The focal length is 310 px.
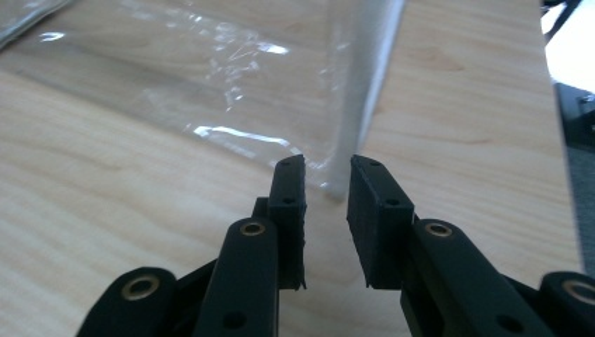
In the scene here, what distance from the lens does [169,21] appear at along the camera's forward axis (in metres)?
0.226

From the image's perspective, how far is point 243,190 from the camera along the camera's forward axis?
0.154 metres

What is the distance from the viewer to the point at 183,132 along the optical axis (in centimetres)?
17.1

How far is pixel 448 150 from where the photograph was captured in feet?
0.570

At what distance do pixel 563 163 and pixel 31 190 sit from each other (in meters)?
0.283

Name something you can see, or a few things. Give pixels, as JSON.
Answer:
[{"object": "white edge strip", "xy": [361, 77]}]

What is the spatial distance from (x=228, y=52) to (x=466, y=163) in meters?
0.167

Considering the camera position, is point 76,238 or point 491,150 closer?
point 76,238

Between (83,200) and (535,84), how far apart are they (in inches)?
11.22

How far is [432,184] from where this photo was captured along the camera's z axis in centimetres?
16.1

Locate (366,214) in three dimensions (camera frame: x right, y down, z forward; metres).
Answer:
(0.020, 0.012, 0.085)

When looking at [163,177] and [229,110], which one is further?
[229,110]

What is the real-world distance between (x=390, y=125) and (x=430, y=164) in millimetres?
32

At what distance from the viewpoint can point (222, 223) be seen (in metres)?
0.143

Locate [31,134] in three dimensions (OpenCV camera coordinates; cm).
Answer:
(-14.5, -1.9, 16.6)

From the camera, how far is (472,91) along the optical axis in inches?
7.93

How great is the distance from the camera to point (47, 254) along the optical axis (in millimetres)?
132

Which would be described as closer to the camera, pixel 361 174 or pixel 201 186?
pixel 361 174
